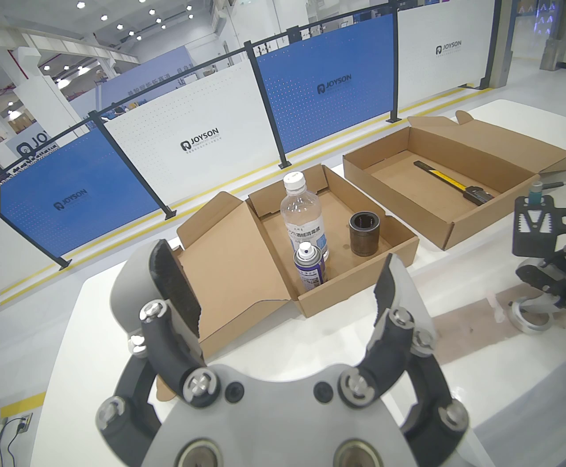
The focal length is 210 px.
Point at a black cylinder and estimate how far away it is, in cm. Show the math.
Location: (365, 234)
Endpoints: (364, 211), (364, 256)
Span in the image = 256 - 211 = 45 px
Real span: about 8.2 cm
Distance from the camera = focal length * real span / span in the image = 210 * 8.2 / 45 = 38.3 cm
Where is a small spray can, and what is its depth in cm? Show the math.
Location: (309, 267)
Endpoints: (297, 269), (324, 258)
Span in the image = sqrt((324 - 297)^2 + (269 - 258)^2) = 29 px
Real span: about 4.3 cm
Distance from the camera = focal length * real span / span in the image = 210 * 4.3 / 29 = 31.1 cm
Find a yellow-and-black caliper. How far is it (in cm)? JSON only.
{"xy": [451, 182], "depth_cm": 45.0}
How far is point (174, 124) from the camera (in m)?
1.98
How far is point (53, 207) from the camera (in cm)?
207.4
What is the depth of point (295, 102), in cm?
213.7
